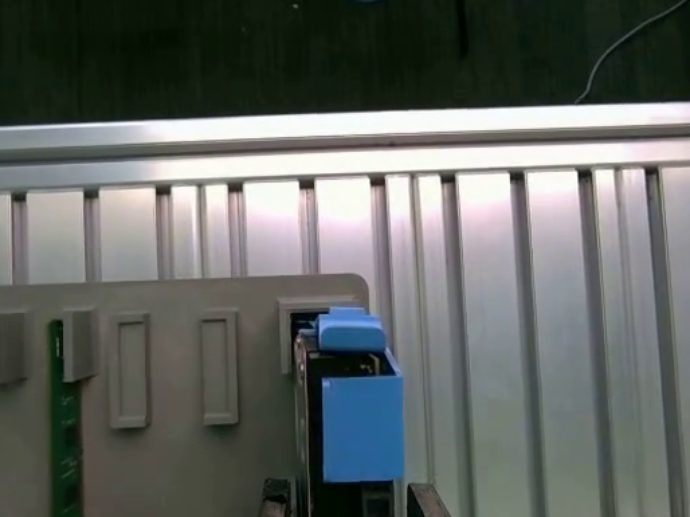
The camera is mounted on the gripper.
Of the disk at x=351, y=418 and the green memory stick at x=57, y=458, the camera is farther from the green memory stick.
Of the spot at x=216, y=50 and the holder at x=171, y=486, the camera is farther from the spot at x=216, y=50.
Of the spot at x=130, y=24 and the spot at x=615, y=133, the camera is farther from the spot at x=130, y=24.
The z-distance from the camera to the spot at x=224, y=277 is 28.5 centimeters.
The spot at x=436, y=446 appears at a camera distance of 29.1 centimeters.
In this image, the depth of the spot at x=465, y=147 is roughly 30.5 centimeters.
The spot at x=642, y=137 is at a depth of 32.2 centimeters.
